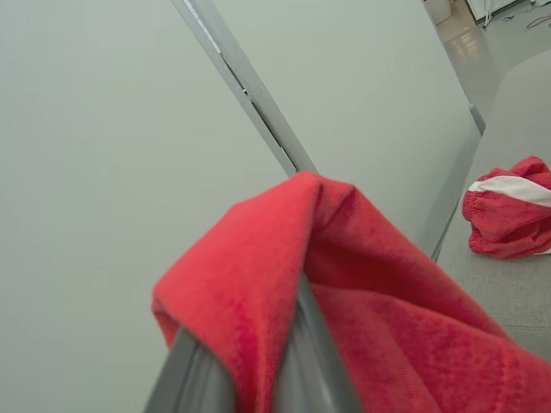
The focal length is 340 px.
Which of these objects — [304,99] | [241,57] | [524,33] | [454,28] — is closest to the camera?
[241,57]

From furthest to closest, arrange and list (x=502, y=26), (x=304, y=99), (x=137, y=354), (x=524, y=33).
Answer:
(x=502, y=26) → (x=524, y=33) → (x=304, y=99) → (x=137, y=354)

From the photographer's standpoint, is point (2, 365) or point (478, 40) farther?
point (478, 40)

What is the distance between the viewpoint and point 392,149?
0.991 m

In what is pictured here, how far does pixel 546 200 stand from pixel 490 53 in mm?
2774

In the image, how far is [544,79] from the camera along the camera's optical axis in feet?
2.972

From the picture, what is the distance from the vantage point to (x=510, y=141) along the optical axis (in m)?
0.756

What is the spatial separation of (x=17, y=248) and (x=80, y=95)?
0.745ft

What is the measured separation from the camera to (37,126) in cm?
41.3

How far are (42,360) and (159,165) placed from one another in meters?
0.311

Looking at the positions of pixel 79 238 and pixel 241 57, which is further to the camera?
pixel 241 57

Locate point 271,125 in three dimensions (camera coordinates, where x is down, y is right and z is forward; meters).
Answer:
(-0.175, -0.009, 0.723)

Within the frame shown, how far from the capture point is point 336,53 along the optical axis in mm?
885

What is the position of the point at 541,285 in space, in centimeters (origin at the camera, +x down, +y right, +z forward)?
(10.1, 33.9, 45.5)

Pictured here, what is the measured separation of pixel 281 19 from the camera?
76.8cm

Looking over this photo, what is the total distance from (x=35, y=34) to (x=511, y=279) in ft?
2.408

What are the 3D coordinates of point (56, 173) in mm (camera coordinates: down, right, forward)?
(-45, -292, 424)

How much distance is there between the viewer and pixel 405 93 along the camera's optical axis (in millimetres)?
1077

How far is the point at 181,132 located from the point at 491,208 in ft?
1.579

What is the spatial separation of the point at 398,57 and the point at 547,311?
87.3 cm

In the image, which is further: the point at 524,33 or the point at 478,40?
the point at 478,40

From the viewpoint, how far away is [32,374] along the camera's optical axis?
38.3 cm

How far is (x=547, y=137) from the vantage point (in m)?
0.685
